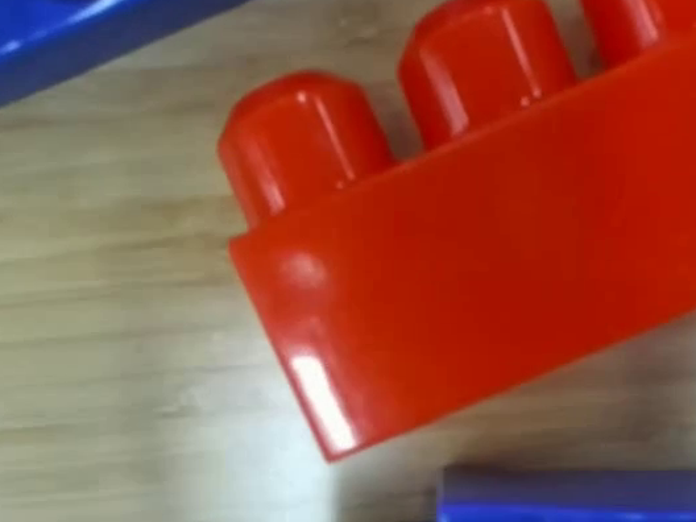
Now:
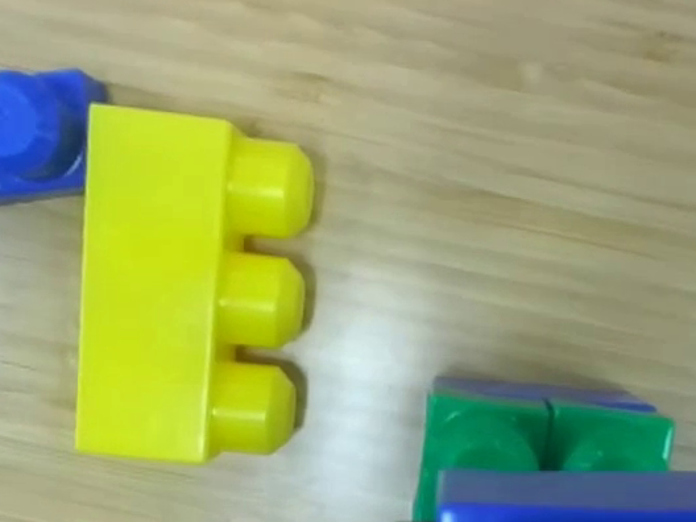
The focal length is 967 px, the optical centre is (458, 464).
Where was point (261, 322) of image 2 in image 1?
out of view
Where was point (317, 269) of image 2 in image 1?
out of view
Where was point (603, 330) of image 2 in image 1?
out of view
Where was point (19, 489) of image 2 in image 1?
out of view
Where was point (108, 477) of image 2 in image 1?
out of view
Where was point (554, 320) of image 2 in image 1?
out of view
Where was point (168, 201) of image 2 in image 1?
out of view
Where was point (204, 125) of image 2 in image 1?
out of view
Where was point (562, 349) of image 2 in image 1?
out of view
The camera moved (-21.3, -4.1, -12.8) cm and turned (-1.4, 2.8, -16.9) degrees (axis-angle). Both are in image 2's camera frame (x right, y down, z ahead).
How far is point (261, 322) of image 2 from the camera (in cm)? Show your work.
Same point in image 1: out of view, so can't triangulate
Depth: about 27.7 cm
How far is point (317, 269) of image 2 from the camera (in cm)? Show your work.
Same point in image 1: out of view, so can't triangulate
Depth: about 30.0 cm
